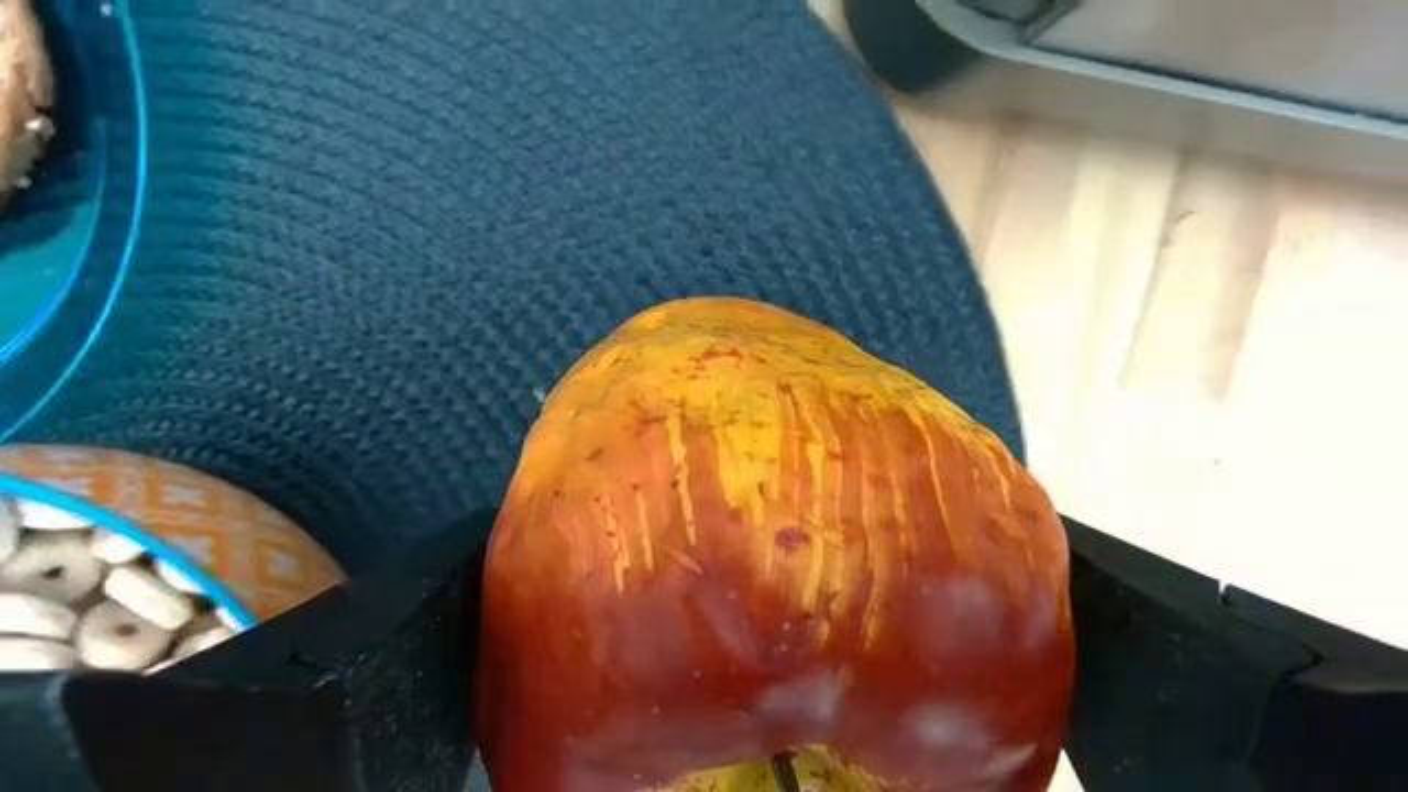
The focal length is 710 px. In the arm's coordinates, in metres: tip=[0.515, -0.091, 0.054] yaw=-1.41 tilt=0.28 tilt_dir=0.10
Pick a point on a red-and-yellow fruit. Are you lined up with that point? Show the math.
Red-and-yellow fruit: at (775, 570)
Spot straight below the gripper: (765, 520)
Error right in the image ≈ -0.004 m
Error up in the image ≈ 0.006 m (as if seen from straight overhead; perspective puts the point's pixel below the landing spot)
Image right, in the arm's axes = (cos(yaw), sin(yaw)) = (cos(-1.41), sin(-1.41)) = (0.160, -0.987)
Image up, in the arm's axes = (-sin(yaw), cos(yaw)) = (0.987, 0.160)
Move = error right * image right + error up * image up = -0.004 * (0.160, -0.987) + 0.006 * (0.987, 0.160) = (0.005, 0.005) m
Target = tip + move = (0.515, -0.091) + (0.005, 0.005) = (0.520, -0.086) m
Distance to move = sqrt(0.005^2 + 0.005^2) = 0.007 m
Lined up (within 0.02 m)? 0.007 < 0.02, so yes
